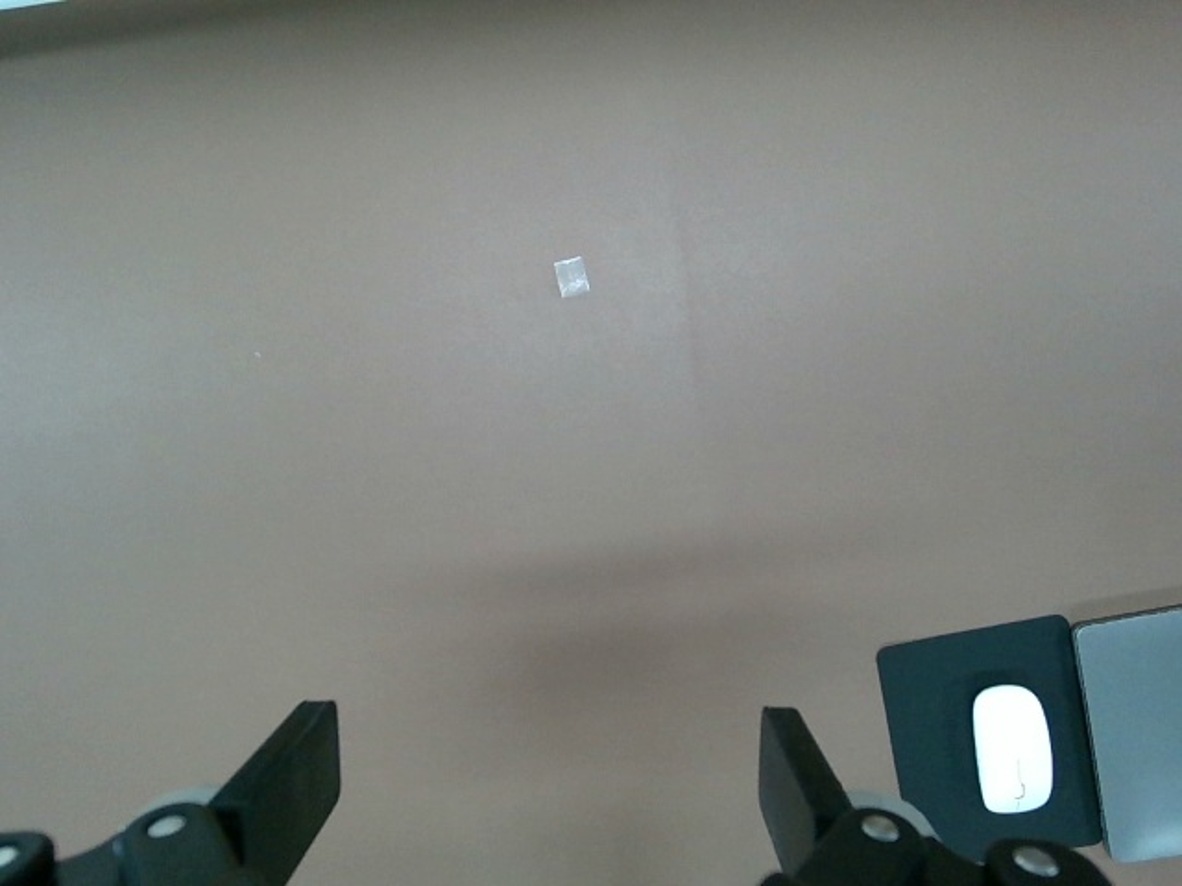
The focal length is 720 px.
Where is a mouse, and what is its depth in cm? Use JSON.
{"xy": [1011, 737], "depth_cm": 59.1}
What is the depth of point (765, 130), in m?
0.576
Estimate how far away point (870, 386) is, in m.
0.589
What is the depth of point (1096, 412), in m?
0.581
